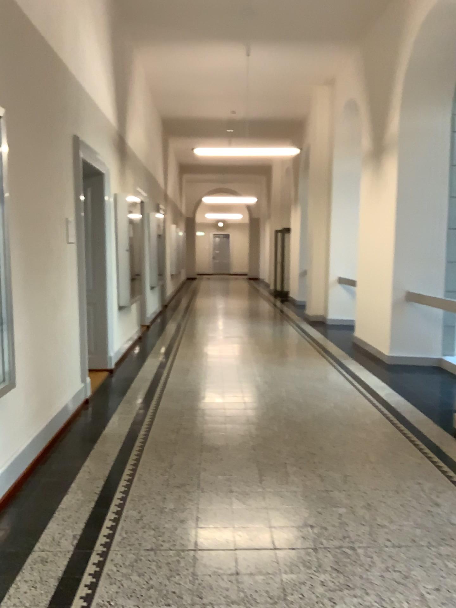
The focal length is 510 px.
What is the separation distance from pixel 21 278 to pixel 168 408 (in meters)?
1.99

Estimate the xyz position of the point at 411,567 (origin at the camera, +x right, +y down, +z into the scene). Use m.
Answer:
(0.85, 1.24, 2.40)

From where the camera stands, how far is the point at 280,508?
2.93 meters

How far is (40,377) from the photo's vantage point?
11.9ft

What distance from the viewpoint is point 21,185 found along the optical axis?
3.24 meters

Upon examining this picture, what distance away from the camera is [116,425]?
13.9 ft

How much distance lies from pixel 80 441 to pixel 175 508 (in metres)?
1.27

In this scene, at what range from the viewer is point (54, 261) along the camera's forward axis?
3.99 m

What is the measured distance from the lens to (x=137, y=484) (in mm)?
3205

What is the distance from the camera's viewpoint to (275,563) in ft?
7.99

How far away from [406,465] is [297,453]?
0.75 m

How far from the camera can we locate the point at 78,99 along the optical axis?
187 inches

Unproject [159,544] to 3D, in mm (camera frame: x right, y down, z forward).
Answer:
(-352, 1217, 2574)

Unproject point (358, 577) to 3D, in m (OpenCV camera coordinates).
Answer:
(0.59, 1.25, 2.33)

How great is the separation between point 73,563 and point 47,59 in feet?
11.3

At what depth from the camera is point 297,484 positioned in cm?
322

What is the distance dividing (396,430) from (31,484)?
279cm

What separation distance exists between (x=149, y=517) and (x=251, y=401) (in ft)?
7.21
